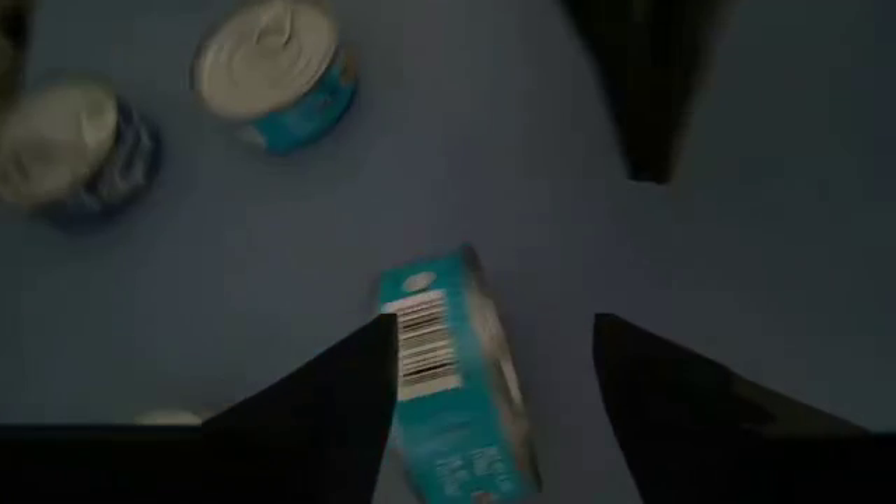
Distance of the teal-labelled tin located at x=455, y=443 from the gripper fingertips? Answer: Estimated at 32 mm.
What is the up/down distance the TCP must travel in the tool frame to align with the can located at x=79, y=142? Answer: 27 mm up.
Quick check: fingertips to the can located at x=79, y=142, along the approach axis, how far? Answer: 157 mm forward.
Does the can located at x=79, y=142 lie on the left-hand or right-hand side of the gripper? Answer: That's left.
